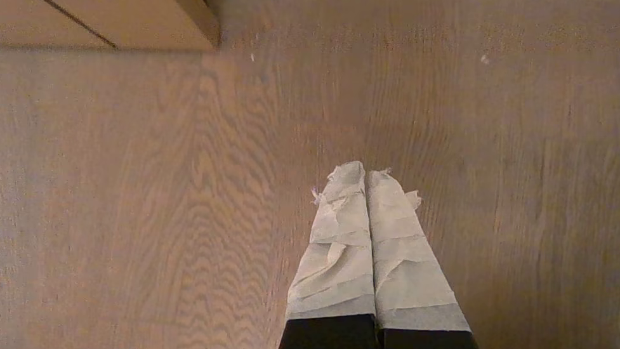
What's the 3D distance point <148, 172> to point <401, 165>? Measure in m.
0.385 m
How far into the scene is point <352, 46>, counting from the camera? Measure in m.
0.631 m
If I'm looking through this camera, how far away is point <437, 243>? Measure in m.
0.598 m
What's the depth to point <148, 172>? Measure in m.
0.640 m
the depth at point <401, 165>? Measure in m.
0.611 m
Would point <497, 213> be more than 1 m from the camera in this shot? (Y/N)
N
Could you check if point <94, 172> is closer to the camera than 0.9 m? (Y/N)
Y
Estimate how far from the lens point <223, 141> is. Measure in m.
0.634 m
